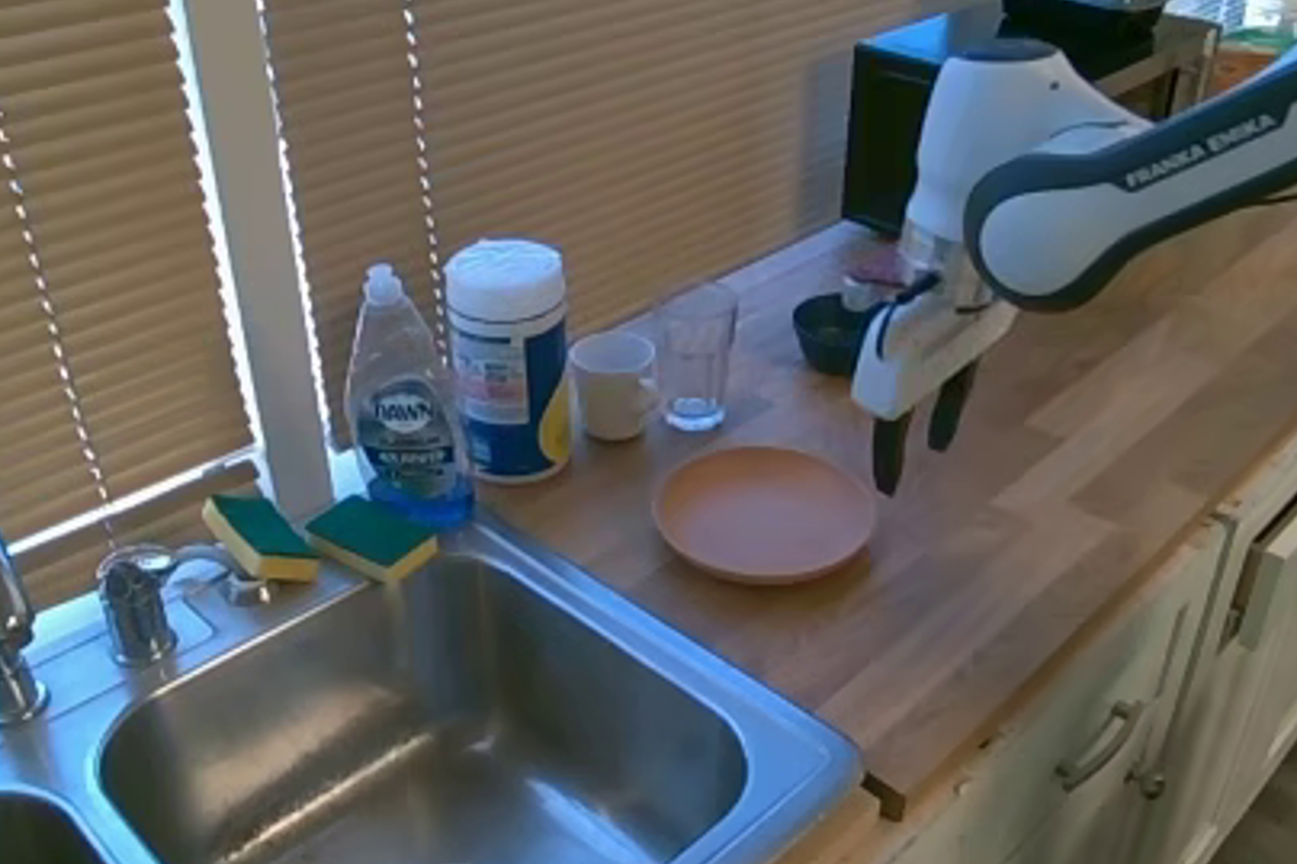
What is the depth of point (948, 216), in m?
0.906
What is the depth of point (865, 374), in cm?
93.4
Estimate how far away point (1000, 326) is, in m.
1.038
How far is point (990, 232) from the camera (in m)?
0.794
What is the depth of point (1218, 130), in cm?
70.9
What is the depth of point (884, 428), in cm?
99.5
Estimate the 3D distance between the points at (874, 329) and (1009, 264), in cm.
13.6
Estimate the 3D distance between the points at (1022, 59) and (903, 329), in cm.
19.6
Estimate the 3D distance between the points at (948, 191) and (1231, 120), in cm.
21.9
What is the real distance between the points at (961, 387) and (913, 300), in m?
0.155
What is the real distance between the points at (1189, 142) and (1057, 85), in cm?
14.8
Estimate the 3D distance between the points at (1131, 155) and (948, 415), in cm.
36.6
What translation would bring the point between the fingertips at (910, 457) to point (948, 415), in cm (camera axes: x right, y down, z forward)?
3.4, -3.4, 0.8
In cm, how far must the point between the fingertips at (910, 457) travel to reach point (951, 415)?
5.0
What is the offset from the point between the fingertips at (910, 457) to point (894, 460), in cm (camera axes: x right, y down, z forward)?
-2.5, 0.0, -5.5
